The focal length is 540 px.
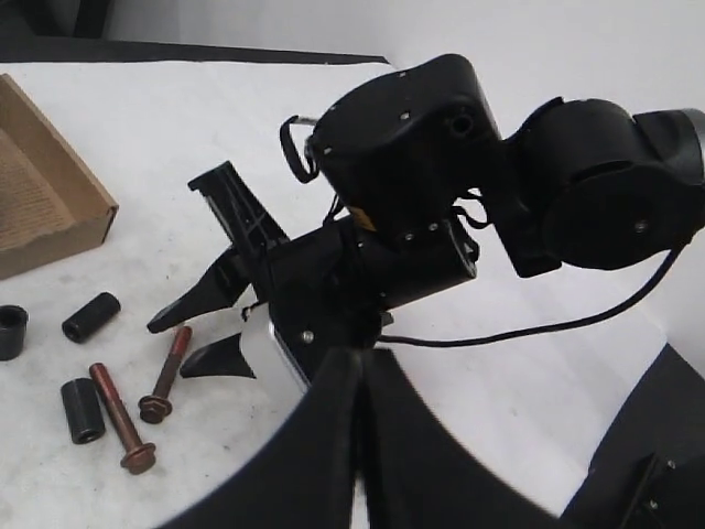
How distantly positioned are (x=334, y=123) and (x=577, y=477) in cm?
40.3

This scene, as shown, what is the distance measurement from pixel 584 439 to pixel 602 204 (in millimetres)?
369

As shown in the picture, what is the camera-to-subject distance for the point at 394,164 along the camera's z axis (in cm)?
24.6

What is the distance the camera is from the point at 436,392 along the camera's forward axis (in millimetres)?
472

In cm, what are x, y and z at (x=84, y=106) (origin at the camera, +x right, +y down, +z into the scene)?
(-24.5, -12.2, 49.9)

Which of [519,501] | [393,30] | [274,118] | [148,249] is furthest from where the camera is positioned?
[393,30]

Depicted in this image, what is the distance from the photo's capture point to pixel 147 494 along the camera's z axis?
312 mm

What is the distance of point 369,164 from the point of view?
0.246 metres

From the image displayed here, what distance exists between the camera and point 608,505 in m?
0.479

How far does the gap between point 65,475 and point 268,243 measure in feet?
0.551

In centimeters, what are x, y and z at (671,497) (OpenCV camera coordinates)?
(28.4, 22.9, 48.9)

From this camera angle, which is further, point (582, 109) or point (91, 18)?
point (91, 18)

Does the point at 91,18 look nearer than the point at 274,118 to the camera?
No

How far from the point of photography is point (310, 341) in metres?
0.226

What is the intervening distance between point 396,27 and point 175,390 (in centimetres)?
73.2

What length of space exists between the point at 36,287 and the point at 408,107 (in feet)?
0.909

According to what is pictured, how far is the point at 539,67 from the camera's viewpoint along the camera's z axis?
0.773 m

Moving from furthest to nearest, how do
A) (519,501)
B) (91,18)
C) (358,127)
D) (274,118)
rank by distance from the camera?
(91,18), (274,118), (358,127), (519,501)

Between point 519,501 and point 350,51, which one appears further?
point 350,51

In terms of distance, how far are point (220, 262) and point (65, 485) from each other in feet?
0.483

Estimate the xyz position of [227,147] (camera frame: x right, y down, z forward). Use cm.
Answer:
(-13.0, -9.7, 56.2)

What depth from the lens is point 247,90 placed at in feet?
2.138

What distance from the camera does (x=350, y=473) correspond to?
76 millimetres
